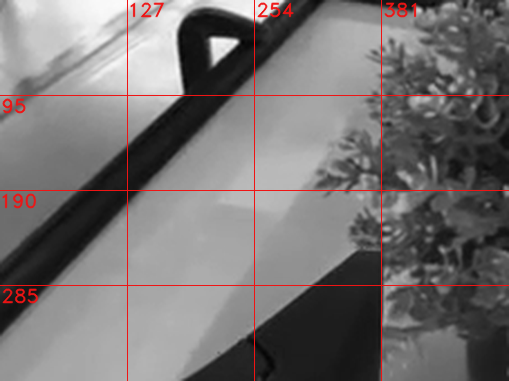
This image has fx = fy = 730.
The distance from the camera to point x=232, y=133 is 0.531 m.
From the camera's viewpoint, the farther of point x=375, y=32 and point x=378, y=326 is point x=375, y=32.
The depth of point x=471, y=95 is 0.228 m.
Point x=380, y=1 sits 0.692 m from the camera.
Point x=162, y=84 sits 2.219 m from the camera.
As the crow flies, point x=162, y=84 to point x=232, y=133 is 1.728 m.
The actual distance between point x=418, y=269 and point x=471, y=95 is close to 0.063 m.
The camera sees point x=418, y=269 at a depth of 0.247 m.
